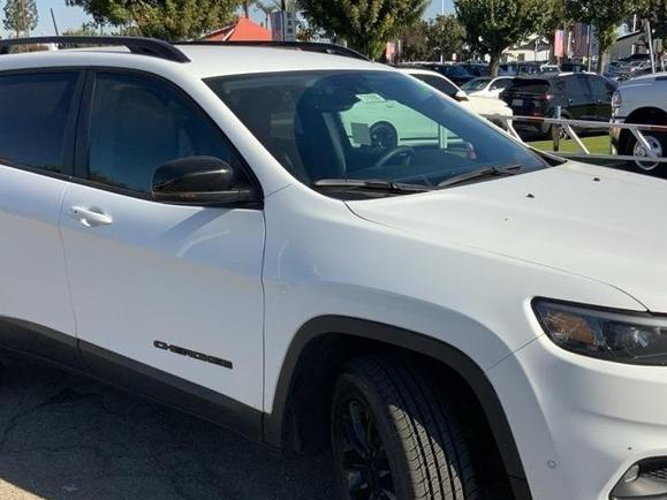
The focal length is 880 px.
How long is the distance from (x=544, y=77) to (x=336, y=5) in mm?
15465

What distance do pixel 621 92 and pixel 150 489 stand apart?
1072 centimetres

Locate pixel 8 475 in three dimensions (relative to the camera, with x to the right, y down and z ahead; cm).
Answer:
(-138, 96, 372)

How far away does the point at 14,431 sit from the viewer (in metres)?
4.17

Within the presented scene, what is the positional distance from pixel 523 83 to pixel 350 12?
14982 millimetres

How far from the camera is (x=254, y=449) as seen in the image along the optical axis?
3.93m

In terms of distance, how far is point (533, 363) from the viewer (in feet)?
7.53

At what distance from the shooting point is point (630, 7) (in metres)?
36.4

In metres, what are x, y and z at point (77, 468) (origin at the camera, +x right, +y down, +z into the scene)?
(-1.11, 0.94, 3.78)

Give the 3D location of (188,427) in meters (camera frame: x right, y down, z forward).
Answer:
(-0.69, 0.84, 4.14)

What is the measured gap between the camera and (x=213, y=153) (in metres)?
3.27

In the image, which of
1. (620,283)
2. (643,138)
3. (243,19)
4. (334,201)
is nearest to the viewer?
(620,283)

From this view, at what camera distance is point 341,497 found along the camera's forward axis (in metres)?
3.07

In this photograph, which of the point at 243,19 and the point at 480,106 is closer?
the point at 480,106

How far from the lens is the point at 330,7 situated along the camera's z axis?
3385 cm

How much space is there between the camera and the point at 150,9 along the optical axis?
30.8 m

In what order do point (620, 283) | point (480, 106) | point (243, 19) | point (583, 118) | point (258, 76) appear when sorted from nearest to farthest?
point (620, 283) < point (258, 76) < point (480, 106) < point (583, 118) < point (243, 19)

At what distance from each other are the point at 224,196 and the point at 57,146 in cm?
118

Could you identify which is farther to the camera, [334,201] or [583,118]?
[583,118]

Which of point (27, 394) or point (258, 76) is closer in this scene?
point (258, 76)

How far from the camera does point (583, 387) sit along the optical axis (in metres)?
2.24

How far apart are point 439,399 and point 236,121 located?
1.29 meters

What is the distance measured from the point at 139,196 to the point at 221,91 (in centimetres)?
51
